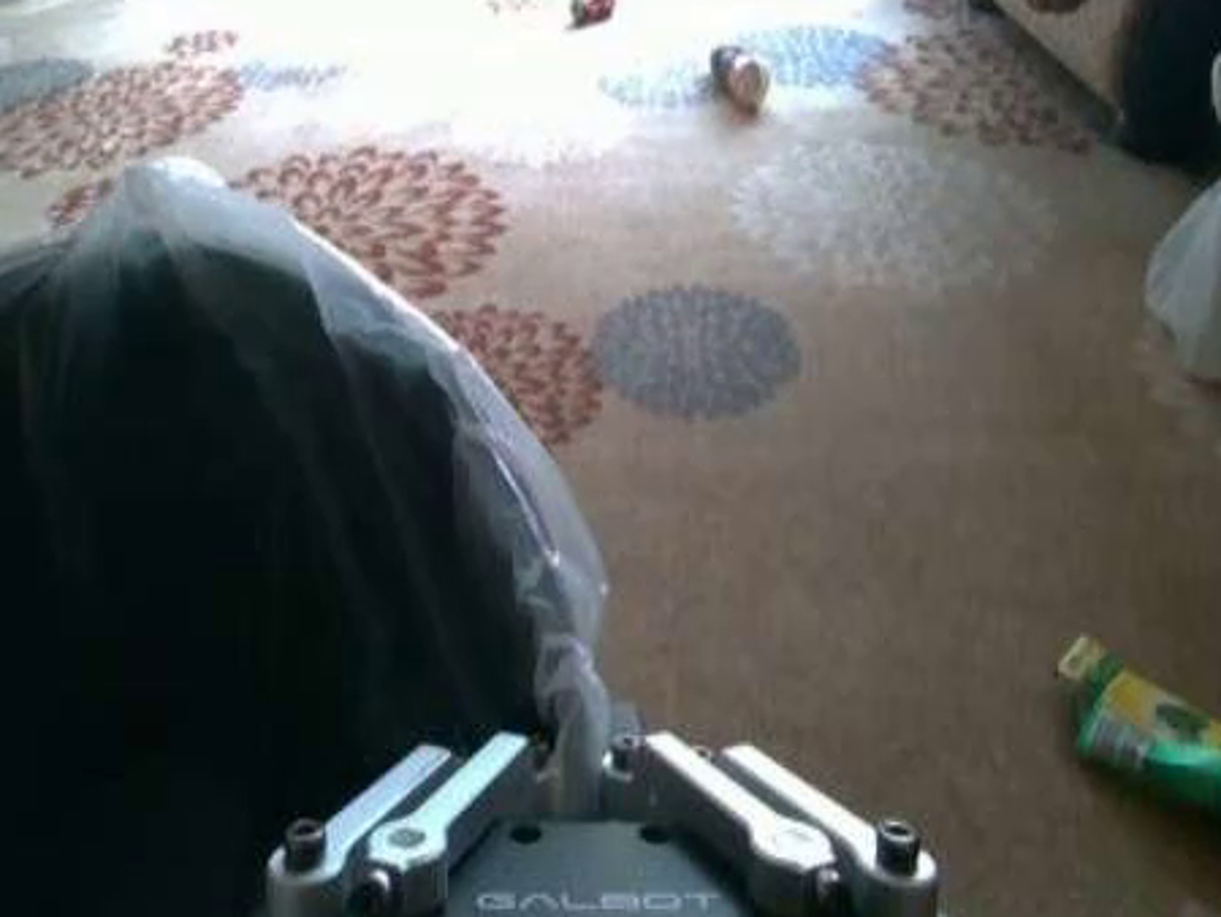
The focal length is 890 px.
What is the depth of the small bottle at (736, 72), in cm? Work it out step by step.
Actual size ≈ 13.5 cm
Opposite edges: (714, 50), (764, 100)
Apparent size = √((764 - 714)² + (100 - 50)²) = 71 px
Distance = focal length · actual size / apparent size = 890 · 13.5 / 71 = 169.2 cm
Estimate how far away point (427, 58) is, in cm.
196.7
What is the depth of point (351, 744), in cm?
22.5
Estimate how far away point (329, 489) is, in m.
0.219
